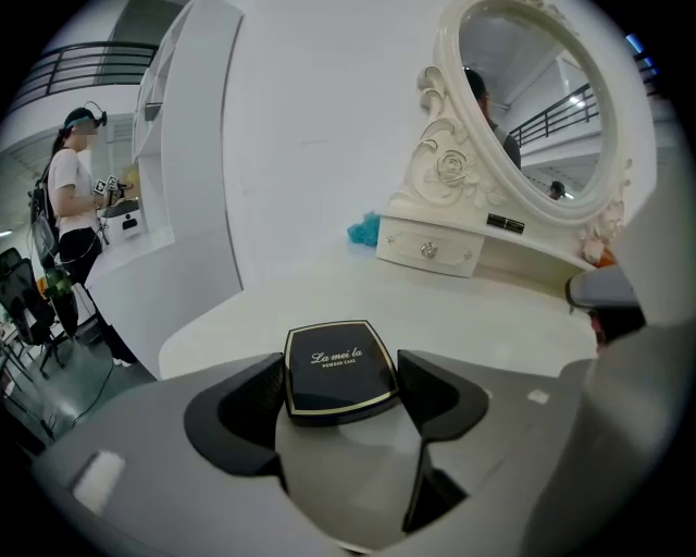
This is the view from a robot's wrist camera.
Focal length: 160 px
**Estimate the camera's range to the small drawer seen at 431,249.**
23.9 cm

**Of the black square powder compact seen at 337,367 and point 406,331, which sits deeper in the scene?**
point 406,331

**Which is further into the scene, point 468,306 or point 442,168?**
point 442,168

